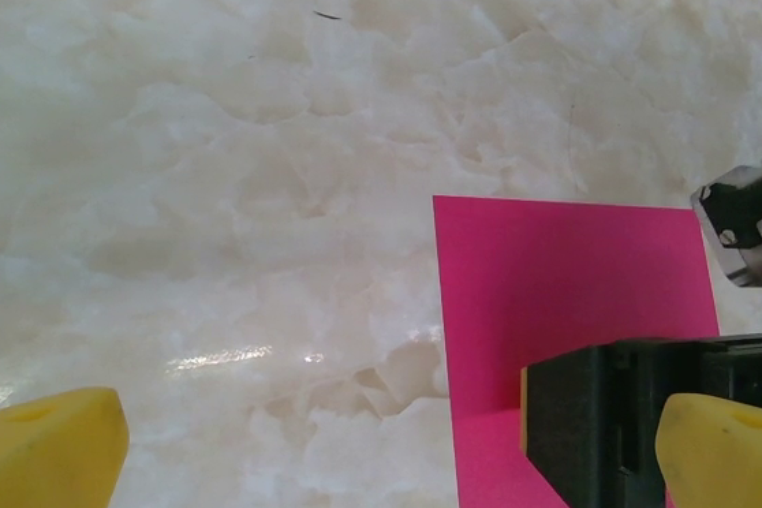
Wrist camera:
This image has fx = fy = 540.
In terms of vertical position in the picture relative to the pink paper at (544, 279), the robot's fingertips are further down.
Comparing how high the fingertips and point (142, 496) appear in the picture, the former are higher.
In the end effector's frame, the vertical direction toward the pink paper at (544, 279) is down.
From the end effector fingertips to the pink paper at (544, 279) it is 18.7 centimeters.
